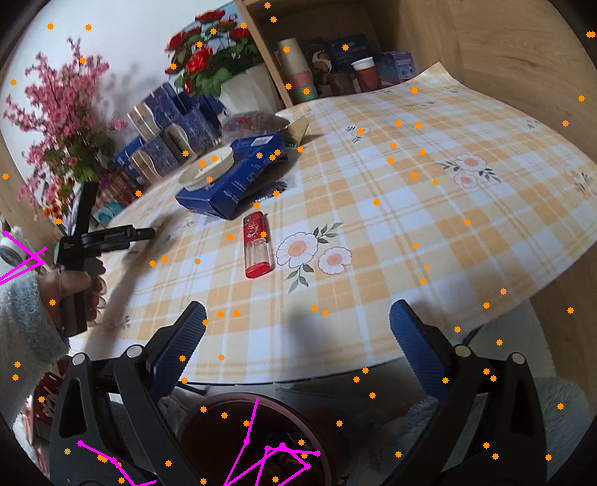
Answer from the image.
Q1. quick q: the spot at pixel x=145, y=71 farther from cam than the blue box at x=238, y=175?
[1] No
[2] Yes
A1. 2

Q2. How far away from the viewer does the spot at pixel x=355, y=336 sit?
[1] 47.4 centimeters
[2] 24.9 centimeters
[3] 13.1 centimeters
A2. 3

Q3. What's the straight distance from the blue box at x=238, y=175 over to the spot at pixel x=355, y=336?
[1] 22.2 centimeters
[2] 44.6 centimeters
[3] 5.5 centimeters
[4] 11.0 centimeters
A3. 1

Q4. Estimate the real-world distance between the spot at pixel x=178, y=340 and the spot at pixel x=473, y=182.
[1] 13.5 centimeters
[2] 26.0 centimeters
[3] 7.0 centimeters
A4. 2

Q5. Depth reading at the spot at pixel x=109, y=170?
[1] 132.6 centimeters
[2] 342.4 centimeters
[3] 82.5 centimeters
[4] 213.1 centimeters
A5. 3

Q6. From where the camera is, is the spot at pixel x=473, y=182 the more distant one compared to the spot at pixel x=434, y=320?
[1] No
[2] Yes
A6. 2

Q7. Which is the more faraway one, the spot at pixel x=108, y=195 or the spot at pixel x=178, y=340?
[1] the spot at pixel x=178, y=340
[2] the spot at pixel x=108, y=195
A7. 2

